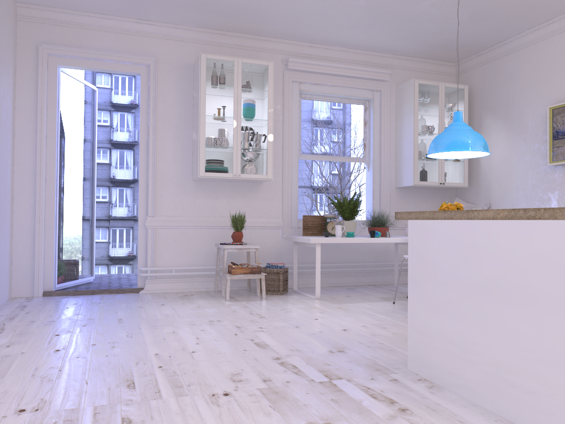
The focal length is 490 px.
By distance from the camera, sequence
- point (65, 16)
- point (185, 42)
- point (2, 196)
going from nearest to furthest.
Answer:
point (2, 196) < point (65, 16) < point (185, 42)

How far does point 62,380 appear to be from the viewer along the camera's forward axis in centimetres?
239

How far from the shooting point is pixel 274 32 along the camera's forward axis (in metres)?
5.57

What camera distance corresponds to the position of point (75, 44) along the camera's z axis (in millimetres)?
5098

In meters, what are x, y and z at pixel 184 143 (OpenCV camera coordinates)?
(-1.10, -0.76, 5.45)

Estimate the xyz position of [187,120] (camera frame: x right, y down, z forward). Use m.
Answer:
(-1.06, -1.02, 5.47)

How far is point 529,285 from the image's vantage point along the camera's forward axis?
186 cm

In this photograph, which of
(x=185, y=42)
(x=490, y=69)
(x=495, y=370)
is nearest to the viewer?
(x=495, y=370)

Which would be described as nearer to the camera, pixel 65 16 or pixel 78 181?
pixel 65 16

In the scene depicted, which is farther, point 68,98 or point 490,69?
point 490,69

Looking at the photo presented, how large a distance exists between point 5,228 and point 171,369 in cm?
290

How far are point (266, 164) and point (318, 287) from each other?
4.77 ft

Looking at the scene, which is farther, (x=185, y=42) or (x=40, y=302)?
(x=185, y=42)

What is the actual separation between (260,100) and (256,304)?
7.26 feet

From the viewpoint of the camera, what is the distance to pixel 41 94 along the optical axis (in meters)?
4.97

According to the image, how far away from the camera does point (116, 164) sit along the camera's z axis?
8383 millimetres

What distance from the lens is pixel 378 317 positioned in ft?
13.2

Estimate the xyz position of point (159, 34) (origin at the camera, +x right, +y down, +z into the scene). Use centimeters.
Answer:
(-135, -194, 536)

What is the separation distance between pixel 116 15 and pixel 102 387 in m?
4.16

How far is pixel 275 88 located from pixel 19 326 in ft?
12.2

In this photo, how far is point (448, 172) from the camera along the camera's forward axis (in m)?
6.14

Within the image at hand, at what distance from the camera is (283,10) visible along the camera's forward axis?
499cm

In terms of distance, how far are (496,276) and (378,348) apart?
1214 mm
